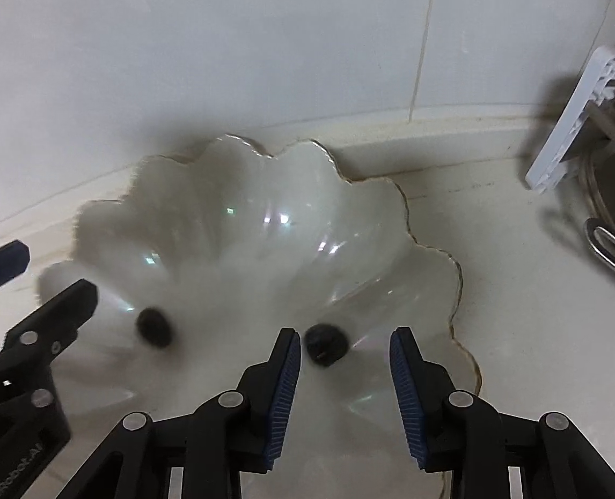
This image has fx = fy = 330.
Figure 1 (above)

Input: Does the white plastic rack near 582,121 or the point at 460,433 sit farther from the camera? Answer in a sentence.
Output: Comparing the white plastic rack near 582,121 with the point at 460,433, the object at greater depth is the white plastic rack near 582,121.
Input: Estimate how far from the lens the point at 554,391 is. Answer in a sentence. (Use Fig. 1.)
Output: Along the camera's viewing axis, the point at 554,391 is 7.2 inches out.
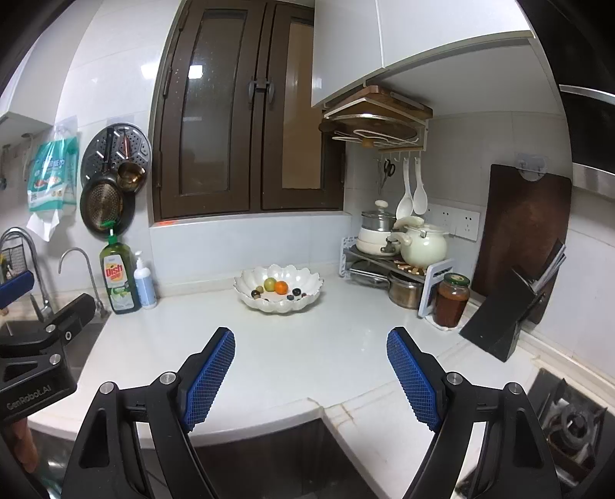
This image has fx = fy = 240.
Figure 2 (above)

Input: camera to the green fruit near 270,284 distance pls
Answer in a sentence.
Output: The green fruit near 270,284 lies at roughly 31.2 inches from the camera.
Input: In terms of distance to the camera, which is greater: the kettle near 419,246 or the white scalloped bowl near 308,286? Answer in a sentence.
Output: Of the kettle near 419,246 and the white scalloped bowl near 308,286, the more distant from the viewpoint is the white scalloped bowl.
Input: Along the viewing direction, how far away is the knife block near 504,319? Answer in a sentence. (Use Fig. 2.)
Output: The knife block near 504,319 sits 16.8 inches from the camera.
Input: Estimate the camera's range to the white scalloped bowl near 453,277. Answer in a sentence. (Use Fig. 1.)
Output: The white scalloped bowl near 453,277 is at a depth of 6.4 inches.
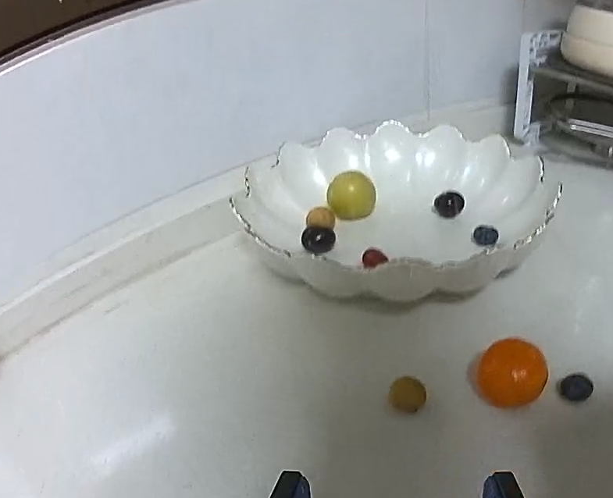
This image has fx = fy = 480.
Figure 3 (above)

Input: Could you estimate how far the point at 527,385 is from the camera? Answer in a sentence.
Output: The camera sees the point at 527,385 at a depth of 10.2 inches.
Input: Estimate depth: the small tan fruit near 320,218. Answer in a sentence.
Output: The camera's distance to the small tan fruit near 320,218 comes out to 17.9 inches.
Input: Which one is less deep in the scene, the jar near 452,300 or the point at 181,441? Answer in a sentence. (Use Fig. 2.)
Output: When the jar near 452,300 and the point at 181,441 are compared by distance to the camera, the closer is the point at 181,441.
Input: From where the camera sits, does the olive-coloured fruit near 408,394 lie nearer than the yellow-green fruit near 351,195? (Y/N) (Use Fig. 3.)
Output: Y.
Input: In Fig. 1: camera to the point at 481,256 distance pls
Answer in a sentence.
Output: Judging by eye, the point at 481,256 is 9.6 inches from the camera.
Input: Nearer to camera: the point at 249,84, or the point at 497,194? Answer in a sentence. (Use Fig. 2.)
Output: Comparing the point at 249,84 and the point at 497,194, the smaller distance from the camera belongs to the point at 497,194.
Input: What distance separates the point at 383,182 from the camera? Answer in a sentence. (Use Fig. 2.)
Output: The point at 383,182 is at a depth of 33.4 inches.
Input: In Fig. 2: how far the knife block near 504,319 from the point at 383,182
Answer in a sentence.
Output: A string stretched from the knife block near 504,319 to the point at 383,182 would measure 25.4 inches.
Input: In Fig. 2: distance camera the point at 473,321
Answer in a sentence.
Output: In camera coordinates, the point at 473,321 has a depth of 20.4 inches.
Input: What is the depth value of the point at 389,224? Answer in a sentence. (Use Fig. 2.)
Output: The point at 389,224 lies at roughly 31.0 inches from the camera.
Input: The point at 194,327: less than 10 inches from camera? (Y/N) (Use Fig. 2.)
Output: N.
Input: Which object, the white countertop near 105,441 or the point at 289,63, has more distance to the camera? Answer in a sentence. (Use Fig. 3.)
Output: Of the white countertop near 105,441 and the point at 289,63, the one with the larger depth is the point at 289,63.
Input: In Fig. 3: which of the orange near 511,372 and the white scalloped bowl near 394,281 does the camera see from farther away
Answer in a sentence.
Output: As for the orange near 511,372 and the white scalloped bowl near 394,281, the farther away is the white scalloped bowl.
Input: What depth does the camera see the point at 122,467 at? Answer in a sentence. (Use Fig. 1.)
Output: The point at 122,467 has a depth from the camera of 2.1 inches.
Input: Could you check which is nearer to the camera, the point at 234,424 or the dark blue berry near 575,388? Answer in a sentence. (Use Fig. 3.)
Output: From the camera's viewpoint, the closer of the point at 234,424 and the dark blue berry near 575,388 is the dark blue berry near 575,388.
